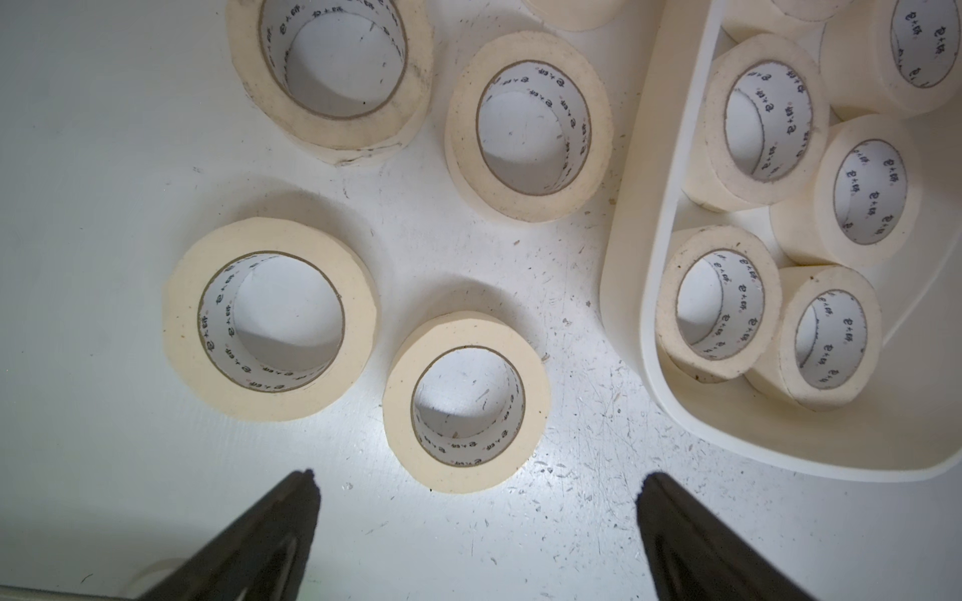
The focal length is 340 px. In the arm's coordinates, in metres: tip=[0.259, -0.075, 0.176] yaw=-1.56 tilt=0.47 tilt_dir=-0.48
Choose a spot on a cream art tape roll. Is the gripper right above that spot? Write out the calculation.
Cream art tape roll: pixel (255, 391)
Where the gripper would land: (434, 368)
Error right in the picture ≈ -0.106 m
Error up in the picture ≈ -0.008 m
Picture right, in the arm's axes = (cos(yaw), sin(yaw)) = (cos(-1.56), sin(-1.56)) = (0.011, -1.000)
Picture up, in the arm's axes = (-sin(yaw), cos(yaw)) = (1.000, 0.011)
Move = error right × picture right + error up × picture up = -0.106 × (0.011, -1.000) + (-0.008) × (1.000, 0.011) = (-0.009, 0.106) m
Goal = tip + move = (0.259, -0.075) + (-0.009, 0.106) = (0.250, 0.031) m
Length of the move = √((-0.009)² + 0.106²) = 0.106 m
Lined up (within 0.02 m)? 0.106 ≥ 0.02, so no
